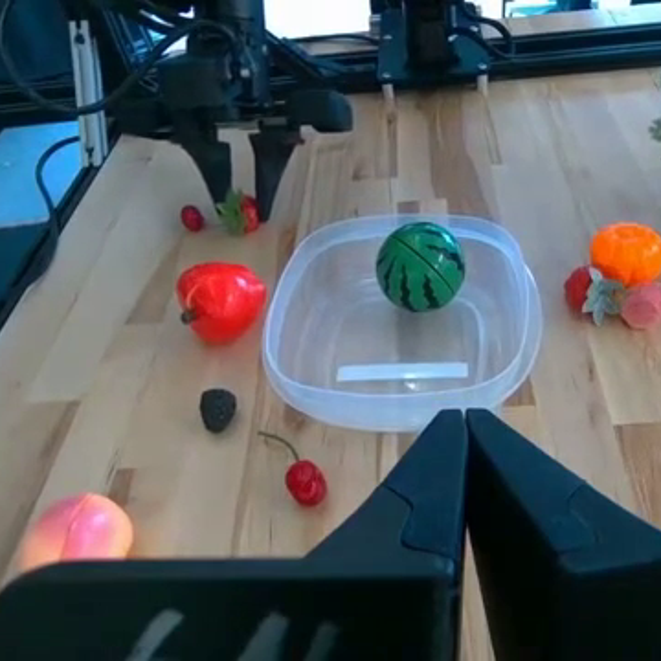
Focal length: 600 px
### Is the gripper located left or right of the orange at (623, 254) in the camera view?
left

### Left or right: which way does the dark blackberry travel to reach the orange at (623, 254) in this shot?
right

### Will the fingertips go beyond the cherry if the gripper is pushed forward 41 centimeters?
yes

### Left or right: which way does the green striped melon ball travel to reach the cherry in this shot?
left

